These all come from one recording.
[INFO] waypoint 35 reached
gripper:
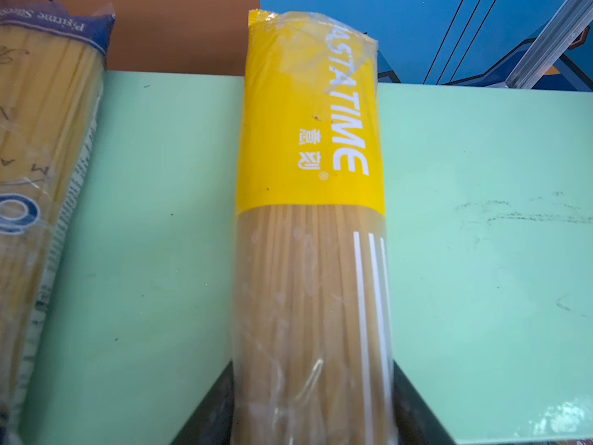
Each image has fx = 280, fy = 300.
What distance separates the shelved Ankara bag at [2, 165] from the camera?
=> 0.124m
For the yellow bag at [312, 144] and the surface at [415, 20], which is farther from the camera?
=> the surface at [415, 20]
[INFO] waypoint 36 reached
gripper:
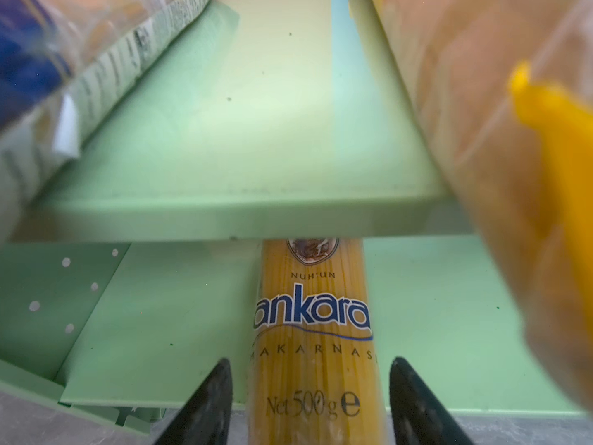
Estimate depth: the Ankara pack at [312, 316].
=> 0.160m
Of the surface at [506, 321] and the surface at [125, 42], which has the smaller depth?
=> the surface at [125, 42]
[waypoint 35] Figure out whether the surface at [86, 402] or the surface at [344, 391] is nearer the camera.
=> the surface at [344, 391]
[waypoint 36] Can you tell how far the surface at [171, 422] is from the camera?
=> 0.069m
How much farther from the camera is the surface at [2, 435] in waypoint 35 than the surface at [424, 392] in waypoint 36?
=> 0.025m
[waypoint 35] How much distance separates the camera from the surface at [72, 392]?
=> 0.119m
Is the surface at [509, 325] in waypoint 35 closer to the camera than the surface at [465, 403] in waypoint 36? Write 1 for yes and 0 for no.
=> 1
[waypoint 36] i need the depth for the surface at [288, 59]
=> 0.096m
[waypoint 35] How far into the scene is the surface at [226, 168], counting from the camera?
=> 0.161m
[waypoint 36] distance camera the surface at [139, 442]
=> 0.271m
